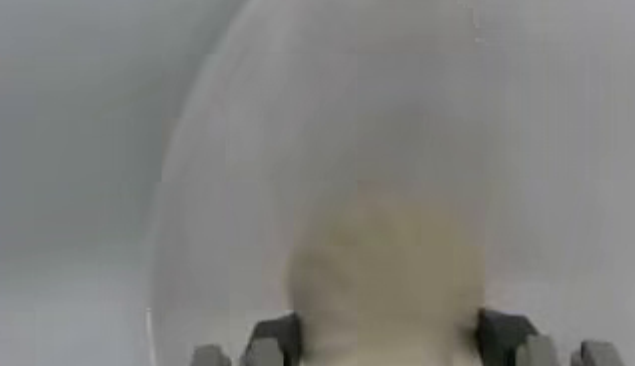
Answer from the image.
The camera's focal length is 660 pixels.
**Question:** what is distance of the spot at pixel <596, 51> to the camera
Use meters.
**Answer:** 0.256 m

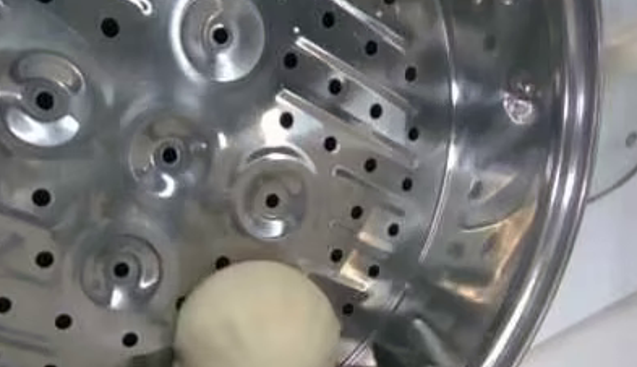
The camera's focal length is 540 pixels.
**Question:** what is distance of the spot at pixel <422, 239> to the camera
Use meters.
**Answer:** 0.275 m

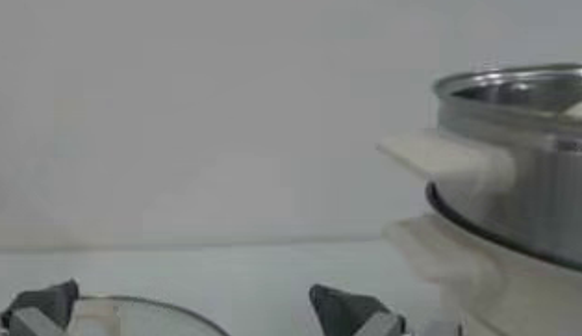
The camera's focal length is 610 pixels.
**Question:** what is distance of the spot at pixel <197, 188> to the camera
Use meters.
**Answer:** 0.711 m

